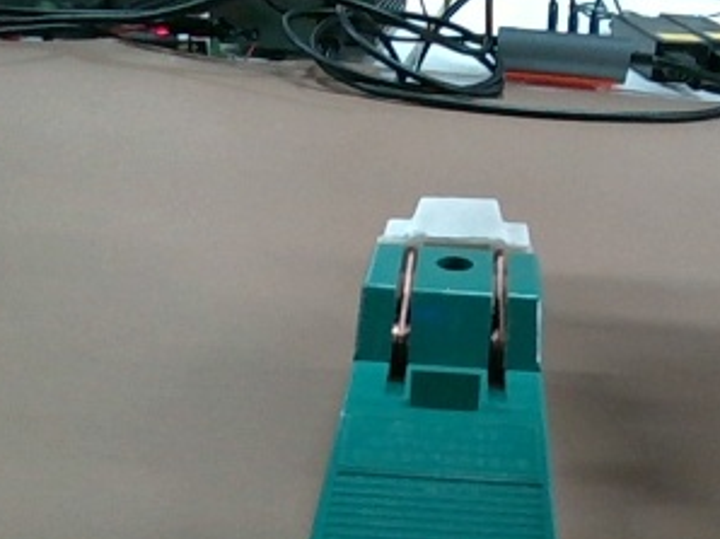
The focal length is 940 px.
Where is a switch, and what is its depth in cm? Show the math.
Location: (433, 467)
Edges: (332, 450), (549, 450)
Size in pixels = 549 - 332 = 217 px
Real size ≈ 4.2 cm
Depth = focal length · real size / size in pixels = 940 · 4.2 / 217 = 18.2 cm
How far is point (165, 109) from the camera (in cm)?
49.9
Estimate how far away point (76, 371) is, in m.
0.258
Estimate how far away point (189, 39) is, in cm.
63.1
